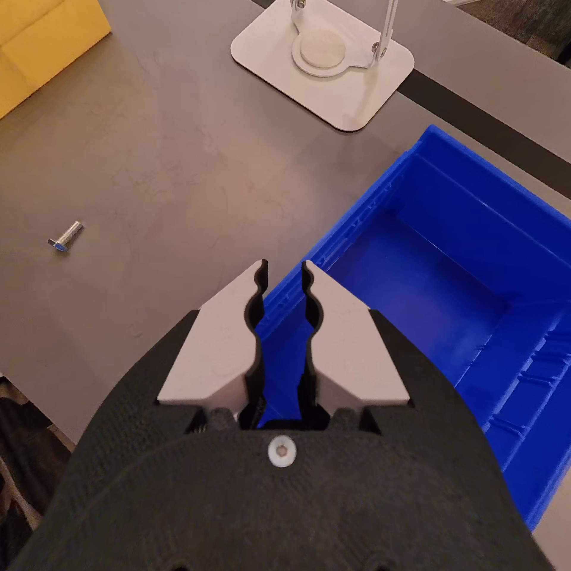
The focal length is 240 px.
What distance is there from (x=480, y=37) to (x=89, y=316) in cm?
64.9

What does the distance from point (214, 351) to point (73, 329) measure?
11.21 inches

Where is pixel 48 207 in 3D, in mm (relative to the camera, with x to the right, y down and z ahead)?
(-290, -96, 292)

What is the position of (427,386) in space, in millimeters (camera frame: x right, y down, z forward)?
(40, 28, 67)

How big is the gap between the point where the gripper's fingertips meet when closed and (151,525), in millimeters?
127

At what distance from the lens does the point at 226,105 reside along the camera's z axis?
1.065ft

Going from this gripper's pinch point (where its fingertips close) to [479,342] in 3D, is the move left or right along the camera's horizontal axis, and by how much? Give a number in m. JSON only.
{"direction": "right", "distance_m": 0.213}

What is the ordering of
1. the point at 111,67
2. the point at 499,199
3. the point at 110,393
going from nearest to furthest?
the point at 110,393 → the point at 499,199 → the point at 111,67

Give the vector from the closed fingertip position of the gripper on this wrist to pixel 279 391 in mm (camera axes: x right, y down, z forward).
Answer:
(-7, 127, 100)

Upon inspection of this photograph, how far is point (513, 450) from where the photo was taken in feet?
0.568

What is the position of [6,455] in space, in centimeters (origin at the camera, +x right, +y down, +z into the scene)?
(-28.7, 17.5, 24.7)

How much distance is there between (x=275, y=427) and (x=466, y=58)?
0.552 meters

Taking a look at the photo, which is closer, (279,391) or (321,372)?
(321,372)

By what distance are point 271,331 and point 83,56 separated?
0.466m

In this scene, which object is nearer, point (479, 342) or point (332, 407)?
point (332, 407)

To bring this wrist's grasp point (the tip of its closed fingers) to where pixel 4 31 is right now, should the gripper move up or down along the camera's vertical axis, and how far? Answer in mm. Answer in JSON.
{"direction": "up", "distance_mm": 269}

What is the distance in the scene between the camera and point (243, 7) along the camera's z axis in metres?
0.358

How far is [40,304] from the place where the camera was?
26.9cm

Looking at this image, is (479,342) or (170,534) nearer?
(170,534)

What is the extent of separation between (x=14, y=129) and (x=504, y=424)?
2.053 feet

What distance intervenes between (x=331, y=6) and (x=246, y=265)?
413 millimetres

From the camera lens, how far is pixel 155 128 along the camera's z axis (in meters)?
0.316

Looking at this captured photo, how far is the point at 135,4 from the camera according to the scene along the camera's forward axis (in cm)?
35.6

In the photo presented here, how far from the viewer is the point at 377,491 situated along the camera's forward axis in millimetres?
44

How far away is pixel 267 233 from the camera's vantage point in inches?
11.41

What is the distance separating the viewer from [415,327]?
10.48 inches

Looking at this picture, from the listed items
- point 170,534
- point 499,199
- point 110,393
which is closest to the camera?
point 170,534
